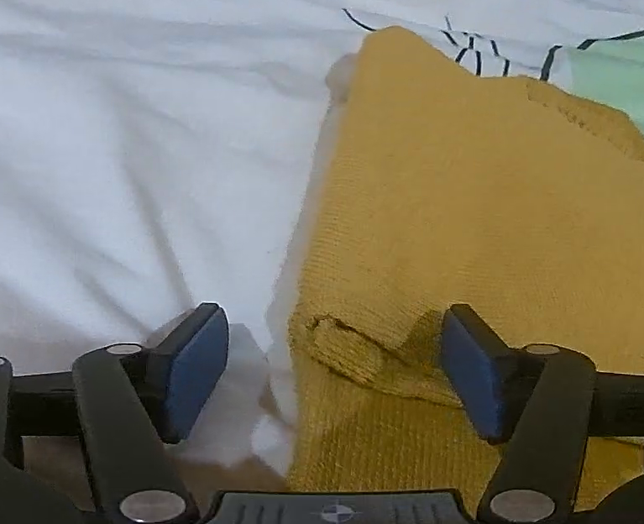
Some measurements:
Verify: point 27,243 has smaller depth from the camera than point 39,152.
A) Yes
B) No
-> A
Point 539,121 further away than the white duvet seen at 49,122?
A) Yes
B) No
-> A
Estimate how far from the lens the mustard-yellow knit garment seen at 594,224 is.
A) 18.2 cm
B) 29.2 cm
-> A
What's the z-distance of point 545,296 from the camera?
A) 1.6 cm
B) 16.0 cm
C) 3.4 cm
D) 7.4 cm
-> B
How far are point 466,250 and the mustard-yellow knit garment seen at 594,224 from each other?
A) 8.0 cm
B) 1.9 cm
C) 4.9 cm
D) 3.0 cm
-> C
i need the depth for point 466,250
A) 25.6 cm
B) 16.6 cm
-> B
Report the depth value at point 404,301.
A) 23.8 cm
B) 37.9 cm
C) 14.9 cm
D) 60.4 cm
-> C
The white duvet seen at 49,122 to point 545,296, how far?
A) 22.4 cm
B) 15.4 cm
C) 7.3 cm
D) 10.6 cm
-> B
